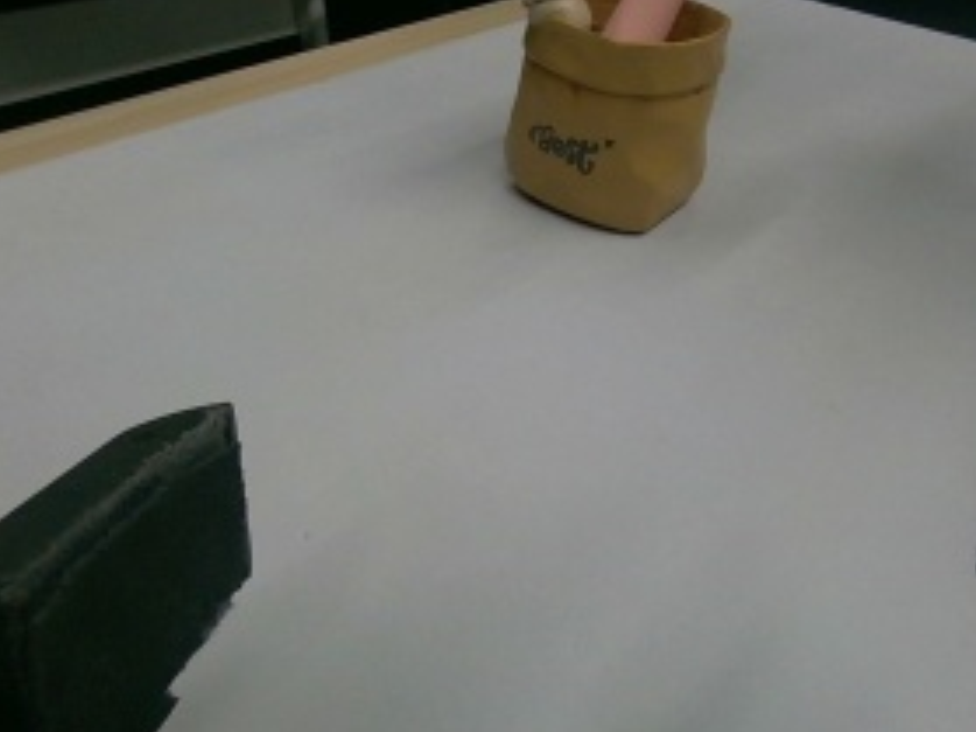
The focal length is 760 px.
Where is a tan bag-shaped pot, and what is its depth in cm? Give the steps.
Pixel: (603, 141)
Endpoints: (519, 91), (705, 124)
Apparent size = √((705 − 519)² + (124 − 91)²) = 189 px
Physical size ≈ 7.4 cm
Depth = focal length × physical size ÷ apparent size = 760 × 7.4 ÷ 189 = 29.8 cm
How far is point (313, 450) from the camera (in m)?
0.22
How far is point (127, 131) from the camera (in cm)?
41.4
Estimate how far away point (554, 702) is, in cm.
16.4
